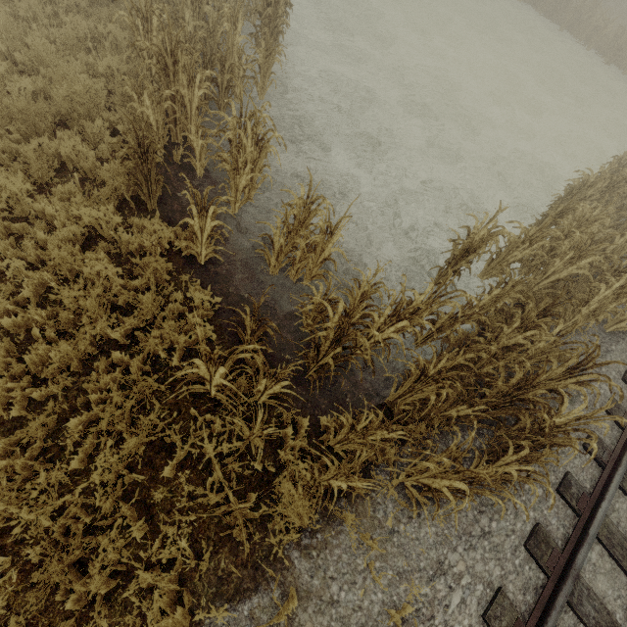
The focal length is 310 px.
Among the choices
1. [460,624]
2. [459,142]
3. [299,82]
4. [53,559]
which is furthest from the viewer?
[459,142]

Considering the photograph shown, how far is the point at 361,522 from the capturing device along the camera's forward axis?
12.6 ft

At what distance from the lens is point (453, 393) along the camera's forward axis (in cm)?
422

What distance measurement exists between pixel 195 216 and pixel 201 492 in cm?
353

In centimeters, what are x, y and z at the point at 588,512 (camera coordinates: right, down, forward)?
(387, 281, 441)

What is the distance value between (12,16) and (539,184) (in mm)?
14966

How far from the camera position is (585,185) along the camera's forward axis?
881 centimetres

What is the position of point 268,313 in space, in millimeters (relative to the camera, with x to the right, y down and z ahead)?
(-763, 8, 5367)

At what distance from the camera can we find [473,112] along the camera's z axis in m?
12.2

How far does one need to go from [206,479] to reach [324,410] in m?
1.86

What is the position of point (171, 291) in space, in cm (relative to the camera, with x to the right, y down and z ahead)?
(-227, -35, 502)

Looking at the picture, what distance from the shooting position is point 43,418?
349 centimetres

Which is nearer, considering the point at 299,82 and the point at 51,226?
the point at 51,226

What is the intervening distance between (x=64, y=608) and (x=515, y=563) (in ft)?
16.7

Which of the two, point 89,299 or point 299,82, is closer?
point 89,299

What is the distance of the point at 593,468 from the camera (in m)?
4.88

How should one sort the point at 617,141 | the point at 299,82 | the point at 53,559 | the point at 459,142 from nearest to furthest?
the point at 53,559 → the point at 299,82 → the point at 459,142 → the point at 617,141

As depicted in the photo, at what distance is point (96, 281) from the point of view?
4402 mm

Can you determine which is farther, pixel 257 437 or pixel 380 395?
pixel 380 395

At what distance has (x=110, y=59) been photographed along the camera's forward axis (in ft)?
20.7

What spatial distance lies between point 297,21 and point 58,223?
11.5m

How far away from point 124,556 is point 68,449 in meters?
1.43

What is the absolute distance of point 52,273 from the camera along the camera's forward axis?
4.57 metres
